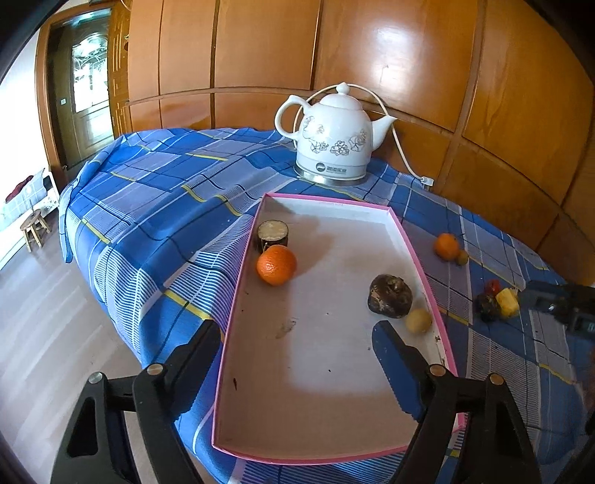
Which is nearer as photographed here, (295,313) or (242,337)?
(242,337)

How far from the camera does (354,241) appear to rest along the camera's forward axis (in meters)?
0.29

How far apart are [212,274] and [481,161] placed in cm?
61.3

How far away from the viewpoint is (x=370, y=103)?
0.45m

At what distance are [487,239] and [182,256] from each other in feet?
1.85

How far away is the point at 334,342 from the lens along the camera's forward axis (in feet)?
0.63

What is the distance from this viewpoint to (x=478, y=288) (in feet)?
0.86

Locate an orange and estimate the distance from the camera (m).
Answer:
[277, 264], 0.210 m

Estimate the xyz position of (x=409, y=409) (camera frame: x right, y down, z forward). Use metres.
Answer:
(0.041, 0.054, 0.062)

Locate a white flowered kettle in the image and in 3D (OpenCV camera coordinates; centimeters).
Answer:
[332,139], at (6.4, -20.9, 35.7)

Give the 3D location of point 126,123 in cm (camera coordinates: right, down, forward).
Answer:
(-103.0, -82.9, 92.1)

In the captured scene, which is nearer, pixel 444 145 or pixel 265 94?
pixel 444 145

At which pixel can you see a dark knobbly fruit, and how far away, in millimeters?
[390,301], 201 millimeters

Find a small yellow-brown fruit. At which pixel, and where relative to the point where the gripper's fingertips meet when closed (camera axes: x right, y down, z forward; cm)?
(418, 320), offset (11.4, 2.1, 5.5)

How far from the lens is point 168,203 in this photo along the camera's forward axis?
1.023 feet

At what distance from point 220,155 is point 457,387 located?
0.58 m

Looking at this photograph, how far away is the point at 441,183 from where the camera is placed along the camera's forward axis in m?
0.47

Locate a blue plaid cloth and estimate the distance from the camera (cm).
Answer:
(156,208), 29.9 cm

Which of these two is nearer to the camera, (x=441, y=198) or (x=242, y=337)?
(x=242, y=337)

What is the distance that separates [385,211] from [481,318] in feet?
0.69

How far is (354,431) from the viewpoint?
0.443ft

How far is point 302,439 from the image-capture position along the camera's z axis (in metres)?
0.13
